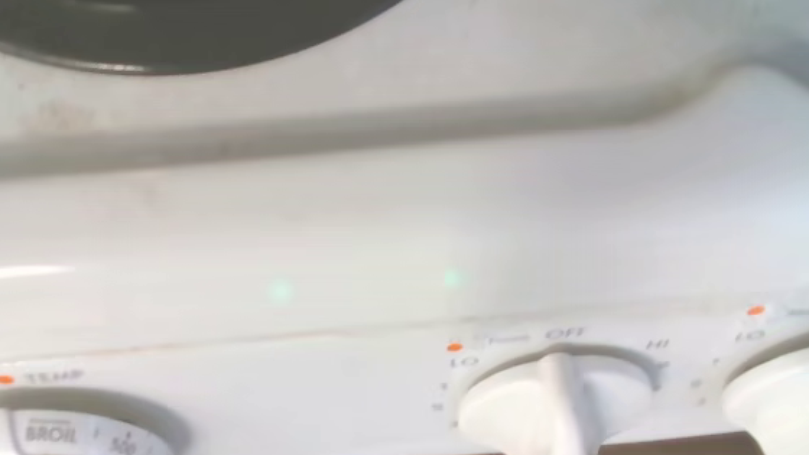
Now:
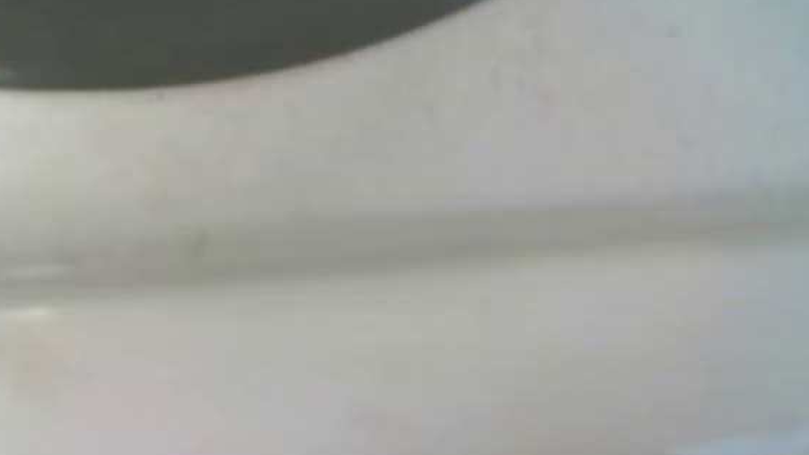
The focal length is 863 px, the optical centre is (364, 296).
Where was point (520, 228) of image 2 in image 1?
[387, 131]
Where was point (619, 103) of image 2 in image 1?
[440, 67]
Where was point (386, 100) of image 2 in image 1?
[320, 69]
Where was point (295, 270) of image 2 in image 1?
[273, 151]
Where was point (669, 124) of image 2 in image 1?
[467, 77]
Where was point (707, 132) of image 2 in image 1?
[487, 80]
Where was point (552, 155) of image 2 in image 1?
[405, 94]
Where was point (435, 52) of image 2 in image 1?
[345, 45]
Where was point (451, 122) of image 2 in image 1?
[353, 79]
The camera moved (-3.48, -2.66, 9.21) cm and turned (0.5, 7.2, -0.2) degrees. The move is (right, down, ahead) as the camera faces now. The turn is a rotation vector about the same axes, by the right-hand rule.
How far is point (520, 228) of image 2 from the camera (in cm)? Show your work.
In image 1: (387, 131)
Lens distortion: small
Without the rotation = (387, 131) rotated by (-0.5, -7.2, 0.2) degrees = (279, 138)
Parallax in x = 279 - 520 = -241 px
Pixels from centre = 279 - 364 = -85 px
Depth = (focal length * move right - pixels from centre * move ahead) / parallax = (863 * (-3.48) - (-85) * 9.21) / (-241) = (-3003.24 - (-782.85)) / (-241) = -2220.39 / (-241) = 9.2 cm
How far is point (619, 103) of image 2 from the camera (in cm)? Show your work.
In image 1: (440, 67)
Lens distortion: small
Without the rotation = (440, 67) rotated by (-0.5, -7.2, 0.2) degrees = (332, 76)
Parallax in x = 332 - 619 = -287 px
Pixels from centre = 332 - 364 = -32 px
Depth = (focal length * move right - pixels from centre * move ahead) / parallax = (863 * (-3.48) - (-32) * 9.21) / (-287) = (-3003.24 - (-294.72)) / (-287) = -2708.52 / (-287) = 9.4 cm
